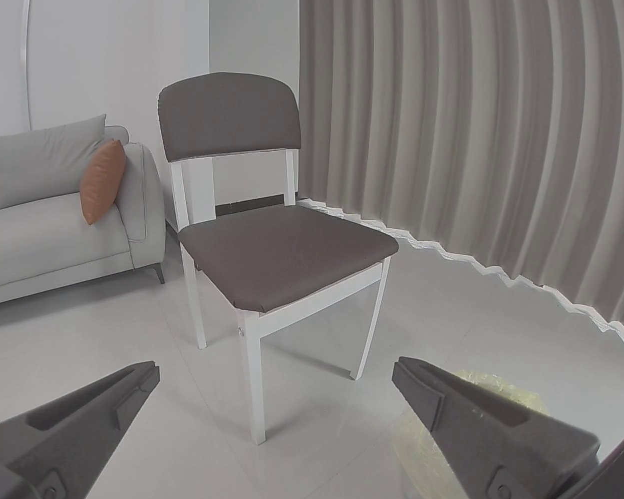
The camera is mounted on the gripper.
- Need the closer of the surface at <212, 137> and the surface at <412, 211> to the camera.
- The surface at <212, 137>.
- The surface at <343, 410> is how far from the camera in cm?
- 65.2 cm.
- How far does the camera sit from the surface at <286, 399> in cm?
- 66.9 cm.
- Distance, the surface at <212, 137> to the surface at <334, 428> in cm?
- 80.9 cm.
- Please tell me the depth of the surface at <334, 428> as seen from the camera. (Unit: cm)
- 60.4 cm.
